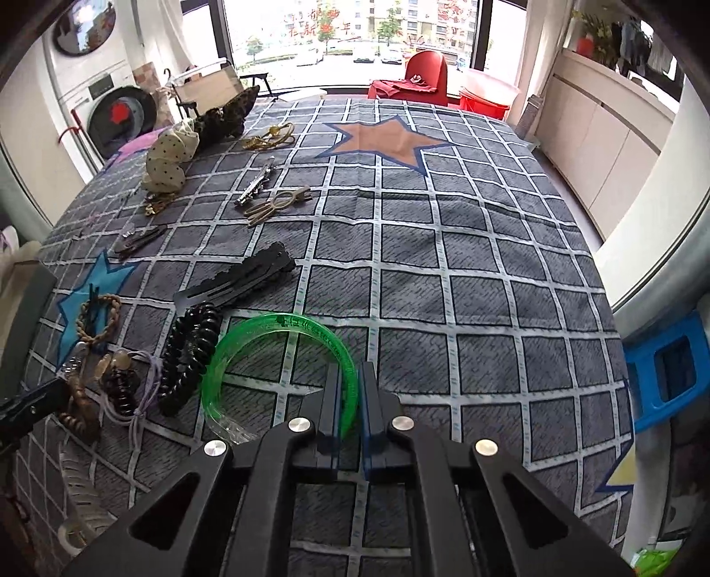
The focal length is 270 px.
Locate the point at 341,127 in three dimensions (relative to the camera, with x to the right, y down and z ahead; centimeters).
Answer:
(-0.7, -20.9, 27.7)

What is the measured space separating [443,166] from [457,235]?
0.096m

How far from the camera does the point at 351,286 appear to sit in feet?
0.517

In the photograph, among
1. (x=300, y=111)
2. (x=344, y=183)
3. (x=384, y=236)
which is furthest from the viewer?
(x=300, y=111)

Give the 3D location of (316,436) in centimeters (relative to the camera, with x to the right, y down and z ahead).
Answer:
(-1.0, 4.1, 7.7)

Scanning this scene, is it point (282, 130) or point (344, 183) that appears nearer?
point (344, 183)

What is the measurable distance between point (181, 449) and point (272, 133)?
323 mm

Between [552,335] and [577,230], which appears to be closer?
[552,335]

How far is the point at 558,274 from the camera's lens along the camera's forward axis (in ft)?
0.528

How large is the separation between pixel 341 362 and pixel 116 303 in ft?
0.581

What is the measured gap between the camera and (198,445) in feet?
0.365

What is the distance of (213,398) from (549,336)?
0.647ft

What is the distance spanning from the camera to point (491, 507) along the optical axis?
0.044 m

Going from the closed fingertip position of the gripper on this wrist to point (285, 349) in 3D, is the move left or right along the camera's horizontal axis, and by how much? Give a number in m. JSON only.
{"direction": "left", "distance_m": 0.033}

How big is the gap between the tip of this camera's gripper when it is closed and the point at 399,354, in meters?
0.028

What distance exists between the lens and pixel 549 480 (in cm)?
9.3

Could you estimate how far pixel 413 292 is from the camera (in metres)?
0.155

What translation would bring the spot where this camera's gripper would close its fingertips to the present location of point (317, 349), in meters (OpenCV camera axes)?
(-0.017, -0.013, 0.009)

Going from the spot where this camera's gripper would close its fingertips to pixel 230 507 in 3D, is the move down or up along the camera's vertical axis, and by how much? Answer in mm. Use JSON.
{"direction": "down", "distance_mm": 20}

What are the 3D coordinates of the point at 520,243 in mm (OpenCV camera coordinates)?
(133, -47, 176)

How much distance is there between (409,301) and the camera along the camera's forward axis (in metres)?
0.152

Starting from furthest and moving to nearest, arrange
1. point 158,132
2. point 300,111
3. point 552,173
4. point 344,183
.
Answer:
point 552,173 > point 158,132 > point 300,111 > point 344,183

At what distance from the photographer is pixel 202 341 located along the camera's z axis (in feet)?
0.407

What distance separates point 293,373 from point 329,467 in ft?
0.231

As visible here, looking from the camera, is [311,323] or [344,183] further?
[344,183]

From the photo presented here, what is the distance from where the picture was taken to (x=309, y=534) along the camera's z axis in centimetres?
9.1

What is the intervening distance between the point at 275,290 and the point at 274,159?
162mm
